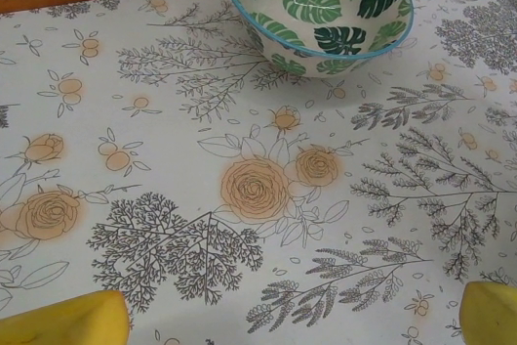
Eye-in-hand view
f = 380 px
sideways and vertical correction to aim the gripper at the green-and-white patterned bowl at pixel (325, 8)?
The offset is 2.7 cm right and 5.3 cm up.

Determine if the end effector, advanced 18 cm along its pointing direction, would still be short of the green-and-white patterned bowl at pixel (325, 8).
Yes.

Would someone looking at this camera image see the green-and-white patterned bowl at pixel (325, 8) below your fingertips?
No.

